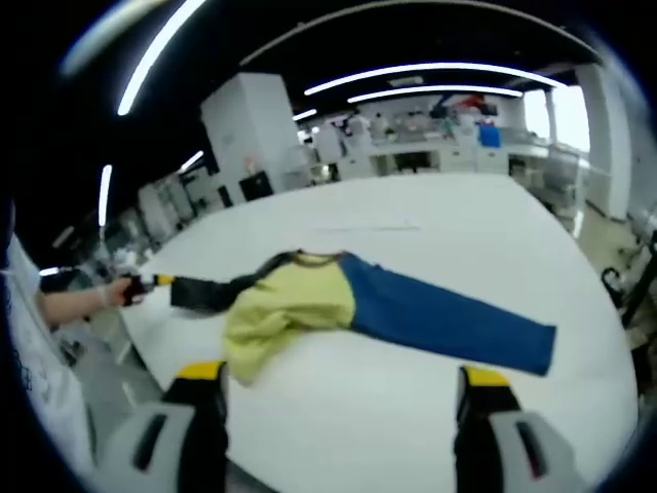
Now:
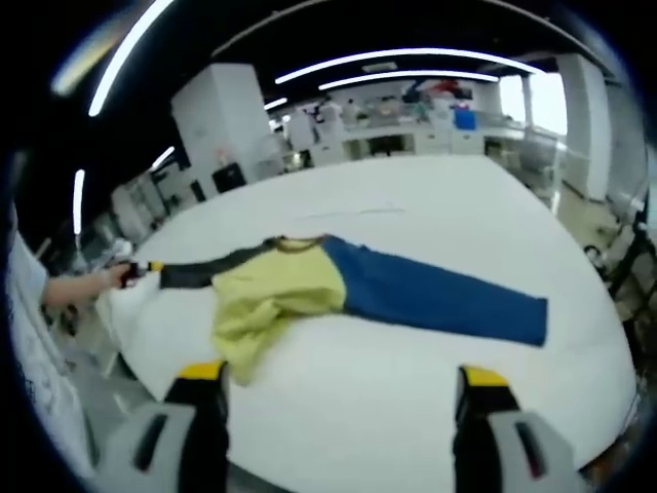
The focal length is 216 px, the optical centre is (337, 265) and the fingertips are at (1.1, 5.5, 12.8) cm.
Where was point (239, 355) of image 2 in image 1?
[244, 358]
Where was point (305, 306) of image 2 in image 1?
[313, 320]
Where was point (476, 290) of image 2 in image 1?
[484, 314]
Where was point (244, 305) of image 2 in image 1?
[257, 313]
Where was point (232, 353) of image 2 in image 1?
[237, 356]
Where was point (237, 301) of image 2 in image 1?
[251, 308]
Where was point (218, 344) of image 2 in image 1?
[226, 345]
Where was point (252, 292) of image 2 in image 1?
[265, 302]
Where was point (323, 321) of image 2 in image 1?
[331, 337]
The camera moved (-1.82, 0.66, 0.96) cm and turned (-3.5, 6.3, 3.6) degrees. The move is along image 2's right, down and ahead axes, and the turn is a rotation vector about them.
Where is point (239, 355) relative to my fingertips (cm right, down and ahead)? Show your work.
In image 1: (244, 358)
Lens distortion: too large to triangulate
Depth by eye: about 23.8 cm
Right of the camera: about -12.5 cm
Down from the camera: about 11.5 cm
From the fingertips = (right, down, depth) - fingertips = (-12.5, 11.5, 23.8) - (1.1, 5.5, 12.8) = (-13.6, 6.0, 11.0) cm
Between the fingers? no
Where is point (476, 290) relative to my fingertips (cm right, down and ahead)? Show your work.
In image 1: (484, 314)
Lens distortion: too large to triangulate
Depth by eye: about 27.3 cm
Right of the camera: about 20.7 cm
Down from the camera: about 3.7 cm
From the fingertips = (right, down, depth) - fingertips = (20.7, 3.7, 27.3) - (1.1, 5.5, 12.8) = (19.6, -1.8, 14.5) cm
Between the fingers? no
